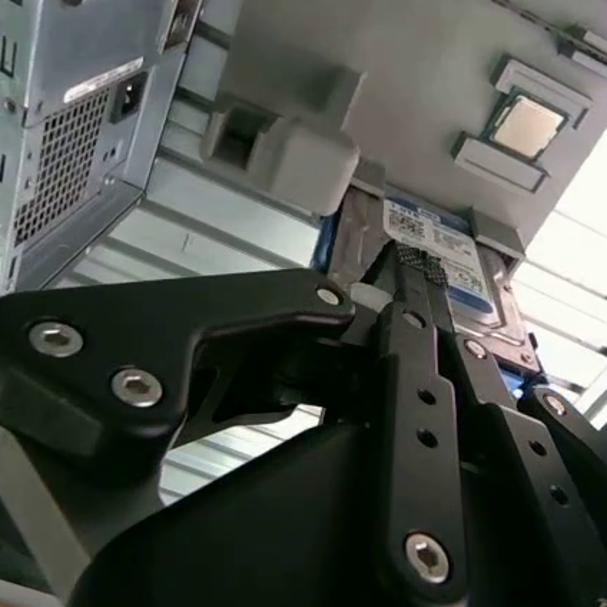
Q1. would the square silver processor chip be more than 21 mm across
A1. Yes

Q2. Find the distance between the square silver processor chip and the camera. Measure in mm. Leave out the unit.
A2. 327

